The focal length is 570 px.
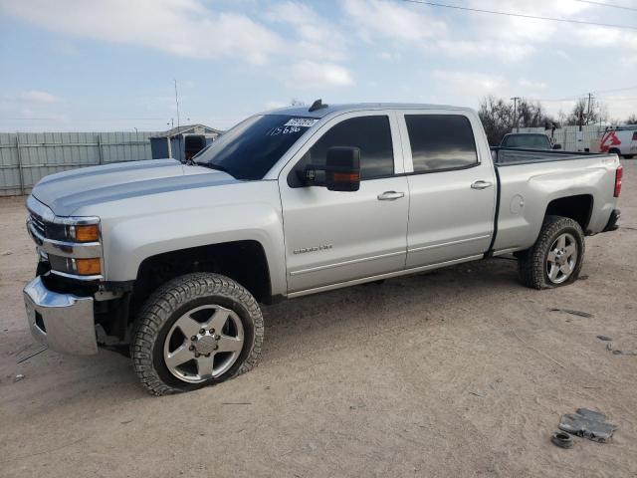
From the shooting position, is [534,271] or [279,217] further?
[534,271]

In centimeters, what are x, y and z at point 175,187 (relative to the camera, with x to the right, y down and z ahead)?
(-94, -34, 377)

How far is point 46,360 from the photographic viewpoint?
14.5ft

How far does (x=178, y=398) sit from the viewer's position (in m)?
3.75

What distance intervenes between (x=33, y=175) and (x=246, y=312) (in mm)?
18005

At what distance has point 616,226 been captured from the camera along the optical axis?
6438 mm

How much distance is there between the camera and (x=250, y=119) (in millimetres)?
5168

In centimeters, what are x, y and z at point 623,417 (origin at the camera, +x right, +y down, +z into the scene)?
(181, 106, 341)

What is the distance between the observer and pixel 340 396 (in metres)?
3.72

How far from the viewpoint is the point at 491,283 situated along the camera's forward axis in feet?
20.6

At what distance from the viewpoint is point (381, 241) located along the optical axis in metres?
4.52

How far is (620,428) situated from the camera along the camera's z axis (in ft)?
10.8

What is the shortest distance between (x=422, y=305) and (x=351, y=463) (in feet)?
9.11

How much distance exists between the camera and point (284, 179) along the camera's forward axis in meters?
4.04

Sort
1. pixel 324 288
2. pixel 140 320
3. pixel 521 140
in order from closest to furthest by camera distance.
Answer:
1. pixel 140 320
2. pixel 324 288
3. pixel 521 140

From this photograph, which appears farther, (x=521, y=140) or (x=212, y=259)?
(x=521, y=140)

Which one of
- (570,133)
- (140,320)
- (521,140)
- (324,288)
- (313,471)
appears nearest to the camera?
(313,471)

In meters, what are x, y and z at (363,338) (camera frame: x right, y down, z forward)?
(0.38, 0.82, 4.76)

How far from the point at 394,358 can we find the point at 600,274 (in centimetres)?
353

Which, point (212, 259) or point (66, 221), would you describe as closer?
point (66, 221)

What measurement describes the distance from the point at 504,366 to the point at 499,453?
1161 millimetres

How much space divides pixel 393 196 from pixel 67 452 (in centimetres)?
281

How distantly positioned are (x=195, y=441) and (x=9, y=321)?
3.02 metres
